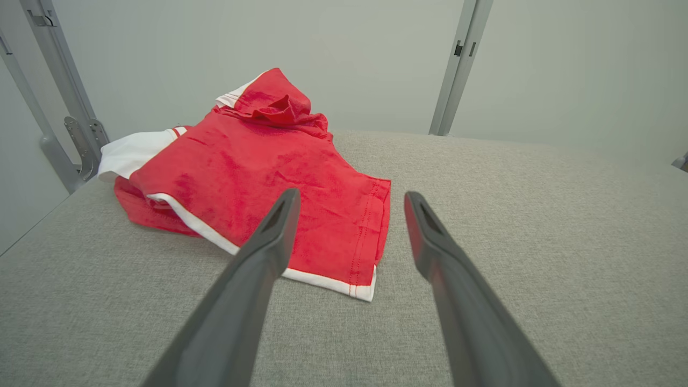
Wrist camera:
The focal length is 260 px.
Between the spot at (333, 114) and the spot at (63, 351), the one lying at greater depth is the spot at (333, 114).
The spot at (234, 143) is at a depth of 237 mm.
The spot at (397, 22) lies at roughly 598 mm from the camera.
